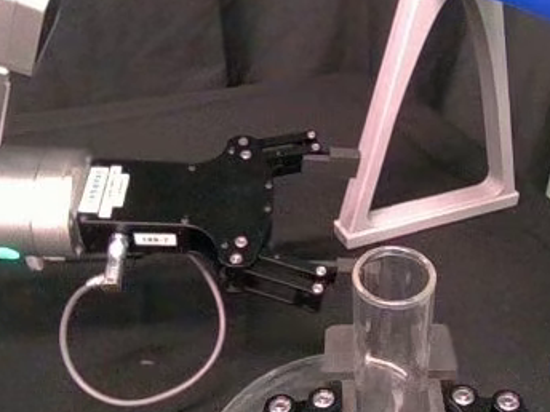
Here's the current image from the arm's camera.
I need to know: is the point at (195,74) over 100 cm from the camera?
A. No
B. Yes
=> A
